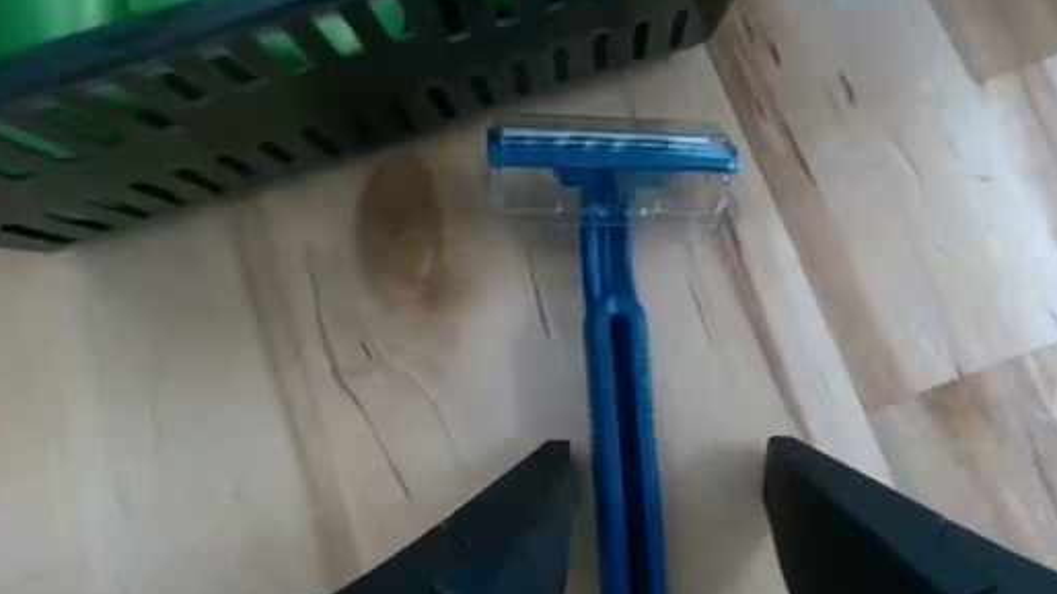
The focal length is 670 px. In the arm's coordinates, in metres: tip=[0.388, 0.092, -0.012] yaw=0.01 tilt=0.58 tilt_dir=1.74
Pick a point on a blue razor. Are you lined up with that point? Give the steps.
Blue razor: at (613, 348)
Where the gripper would land: (680, 462)
Offset right in the picture ≈ -0.011 m
Offset up in the picture ≈ 0.018 m
Picture right, in the arm's axes = (cos(yaw), sin(yaw)) = (cos(0.01), sin(0.01)) = (1.000, 0.010)
Picture up, in the arm's axes = (-sin(yaw), cos(yaw)) = (-0.010, 1.000)
Move = offset right * picture right + offset up * picture up = -0.011 * (1.000, 0.010) + 0.018 * (-0.010, 1.000) = (-0.011, 0.018) m
Target = tip + move = (0.388, 0.092) + (-0.011, 0.018) = (0.377, 0.110) m
Length of the move = sqrt((-0.011)^2 + 0.018^2) = 0.021 m
Lined up (within 0.02 m)? 0.021 >= 0.02, so no
